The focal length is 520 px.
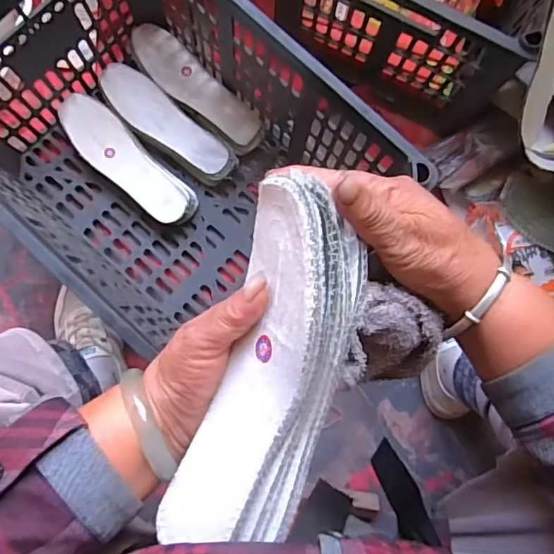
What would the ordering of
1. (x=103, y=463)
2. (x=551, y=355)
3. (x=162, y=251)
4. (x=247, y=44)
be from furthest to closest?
(x=162, y=251) > (x=247, y=44) > (x=103, y=463) > (x=551, y=355)

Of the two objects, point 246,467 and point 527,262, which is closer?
point 246,467

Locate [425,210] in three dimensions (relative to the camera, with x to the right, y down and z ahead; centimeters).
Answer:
(8.5, -3.8, 28.9)

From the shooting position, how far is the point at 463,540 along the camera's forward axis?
1.374 feet

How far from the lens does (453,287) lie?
29.1 centimetres

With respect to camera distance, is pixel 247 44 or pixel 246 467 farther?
pixel 247 44

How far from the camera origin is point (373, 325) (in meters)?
0.295

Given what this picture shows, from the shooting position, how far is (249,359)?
311 millimetres

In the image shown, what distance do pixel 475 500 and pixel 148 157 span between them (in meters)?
0.606

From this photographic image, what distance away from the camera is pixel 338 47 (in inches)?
30.06

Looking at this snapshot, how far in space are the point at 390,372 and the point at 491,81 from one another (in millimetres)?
500

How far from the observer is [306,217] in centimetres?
26.5

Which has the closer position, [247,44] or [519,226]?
[247,44]

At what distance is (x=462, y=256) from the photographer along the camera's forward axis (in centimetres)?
28.7

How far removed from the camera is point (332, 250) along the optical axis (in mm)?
267

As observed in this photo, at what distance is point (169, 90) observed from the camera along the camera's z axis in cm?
76.7

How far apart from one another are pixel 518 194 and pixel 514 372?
502mm

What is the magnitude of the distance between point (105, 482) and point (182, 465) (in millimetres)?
46

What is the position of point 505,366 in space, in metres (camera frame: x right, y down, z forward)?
(0.130, 0.050, 0.294)

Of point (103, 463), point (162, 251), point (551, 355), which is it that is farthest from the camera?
point (162, 251)

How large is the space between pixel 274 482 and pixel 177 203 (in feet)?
1.723

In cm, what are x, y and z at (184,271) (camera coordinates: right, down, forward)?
(-13.9, -1.1, 80.0)

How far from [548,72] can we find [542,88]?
0.065ft
